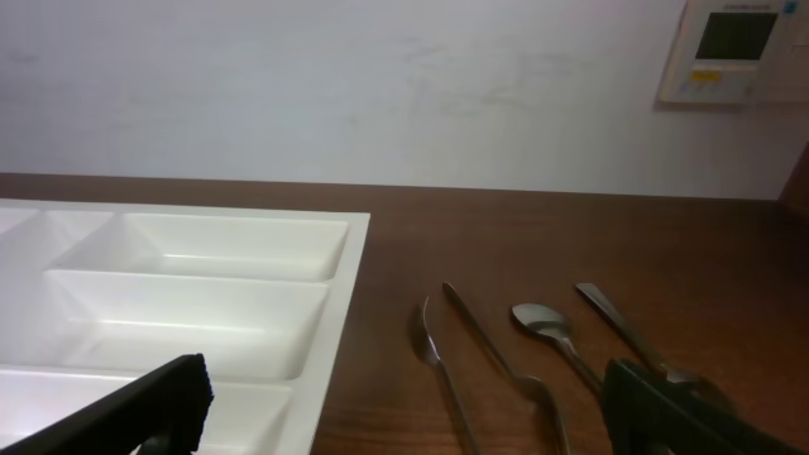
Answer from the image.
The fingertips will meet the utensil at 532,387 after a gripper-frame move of 97 millimetres right, 164 millimetres down and 156 millimetres forward.
